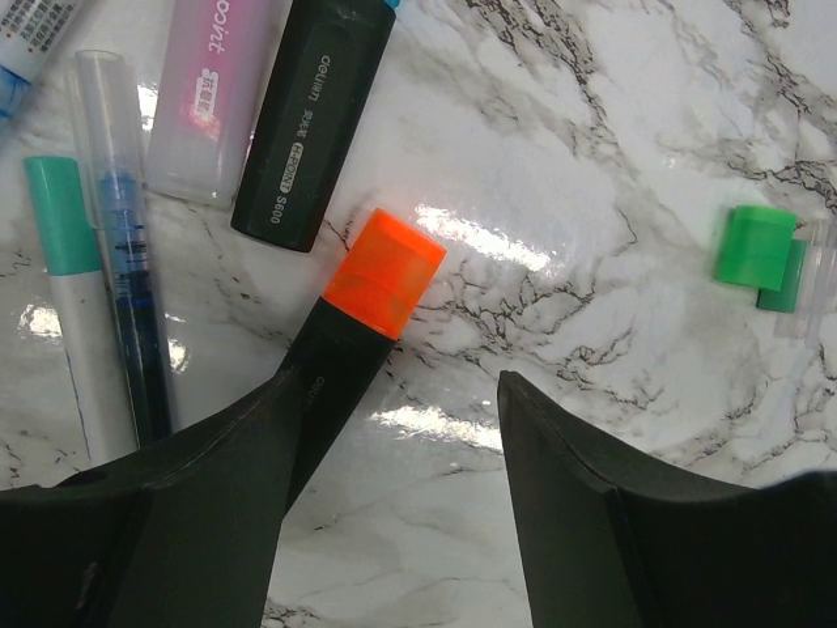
Looking at the fingertips, which is closer: the red cap near (379,284) or the black highlighter near (335,39)? Use a full sentence.
Answer:
Considering the red cap near (379,284) and the black highlighter near (335,39), the one nearest the gripper tips turns out to be the red cap.
Distance from the jaw tips to the green plastic cap near (772,300) along the approach axis? [cm] Use a full sentence.
Answer:
Only counting the approach direction, the green plastic cap near (772,300) is forward of the fingertip plane by 6.0 centimeters.
Where is the green plastic cap near (772,300) left-right relative to the gripper fingers, and how far? [cm] Use a full sentence.
Answer:
The lateral move that lines the hand up with the green plastic cap near (772,300) is 15.2 centimeters to the right.
